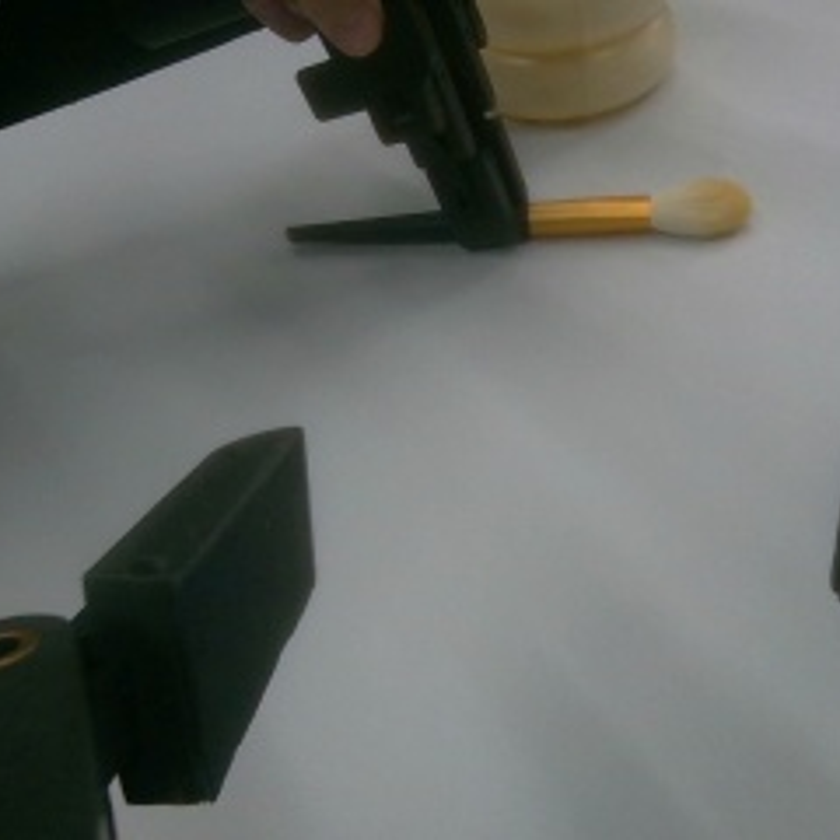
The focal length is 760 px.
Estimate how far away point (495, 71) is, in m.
0.341
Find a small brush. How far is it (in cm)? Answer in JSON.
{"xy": [701, 211], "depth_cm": 27.7}
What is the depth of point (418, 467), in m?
0.229
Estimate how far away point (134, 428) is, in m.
0.257
